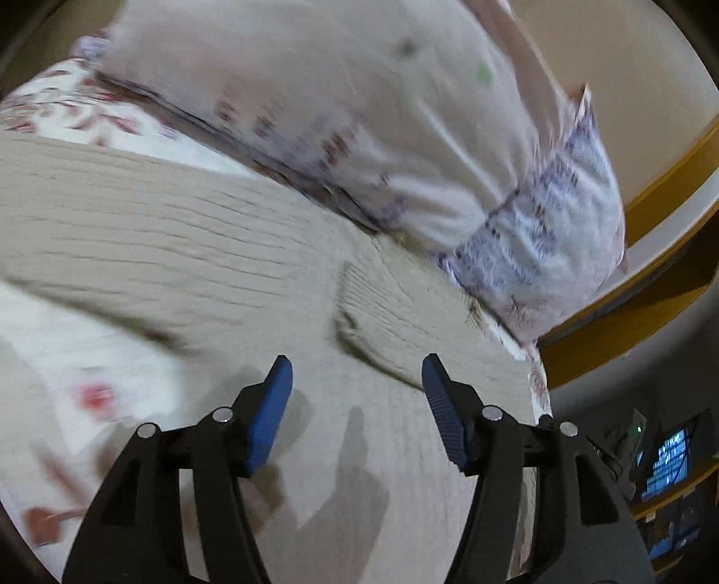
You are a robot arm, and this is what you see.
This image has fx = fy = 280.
<question>Do you have the pillows in sight? (yes/no)</question>
<answer>Yes.</answer>
